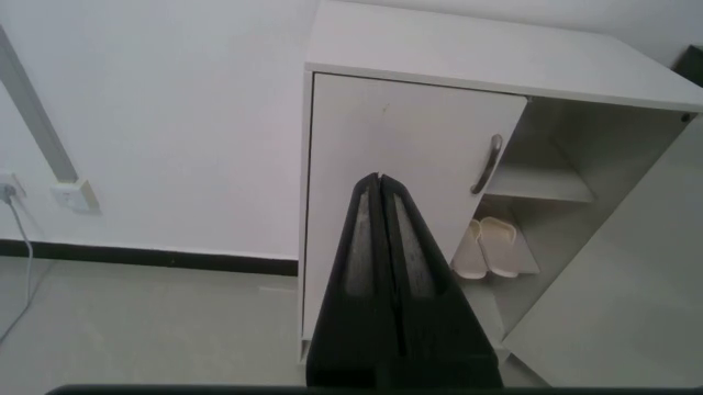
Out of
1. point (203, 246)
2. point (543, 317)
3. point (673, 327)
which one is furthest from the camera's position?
point (203, 246)

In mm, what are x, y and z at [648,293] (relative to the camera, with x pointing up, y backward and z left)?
(-140, -548, -457)

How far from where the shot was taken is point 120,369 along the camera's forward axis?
809mm

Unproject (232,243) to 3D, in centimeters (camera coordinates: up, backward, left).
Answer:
(-10.8, -94.8, 31.0)

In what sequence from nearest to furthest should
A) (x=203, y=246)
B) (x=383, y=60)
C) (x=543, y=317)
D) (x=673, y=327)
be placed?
(x=383, y=60) → (x=673, y=327) → (x=543, y=317) → (x=203, y=246)

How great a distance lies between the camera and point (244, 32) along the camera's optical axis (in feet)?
1.985

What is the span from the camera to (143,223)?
35.36 inches

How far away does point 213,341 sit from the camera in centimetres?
87.5

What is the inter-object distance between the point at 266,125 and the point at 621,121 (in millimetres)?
609

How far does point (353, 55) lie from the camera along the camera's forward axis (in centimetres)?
38.3

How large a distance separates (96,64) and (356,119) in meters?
0.539

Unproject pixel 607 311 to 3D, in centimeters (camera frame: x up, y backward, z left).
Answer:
(-18.5, -60.6, -43.6)

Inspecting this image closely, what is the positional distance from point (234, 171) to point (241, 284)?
0.357 meters

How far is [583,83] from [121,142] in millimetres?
812

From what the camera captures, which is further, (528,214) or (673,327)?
(528,214)

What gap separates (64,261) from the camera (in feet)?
3.207

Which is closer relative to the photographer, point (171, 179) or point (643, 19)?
point (643, 19)

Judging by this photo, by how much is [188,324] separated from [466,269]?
0.684 m

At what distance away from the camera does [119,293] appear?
3.059 feet

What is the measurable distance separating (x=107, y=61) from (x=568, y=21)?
799mm

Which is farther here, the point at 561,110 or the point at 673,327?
the point at 561,110

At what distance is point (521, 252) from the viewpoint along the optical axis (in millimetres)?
757

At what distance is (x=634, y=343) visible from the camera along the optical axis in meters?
0.598
